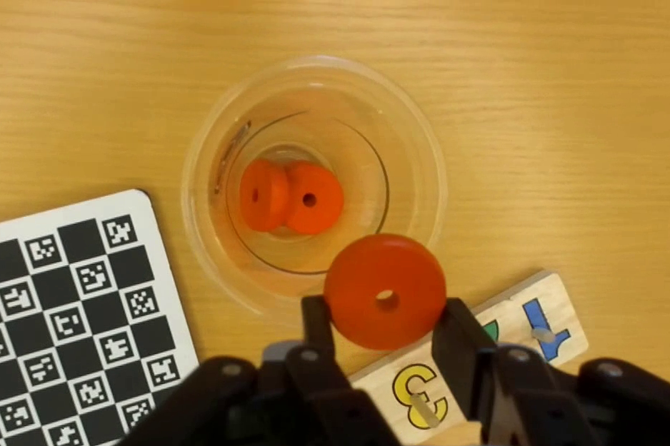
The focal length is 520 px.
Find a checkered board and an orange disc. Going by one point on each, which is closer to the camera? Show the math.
Checkered board: at (11, 337), depth ≈ 27.4 cm
Orange disc: at (386, 277), depth ≈ 16.5 cm
Compare the depths: 16.5 < 27.4
Closer to the camera: orange disc
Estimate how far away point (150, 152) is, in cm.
28.0
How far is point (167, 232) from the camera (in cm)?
28.7
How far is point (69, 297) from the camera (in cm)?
27.7
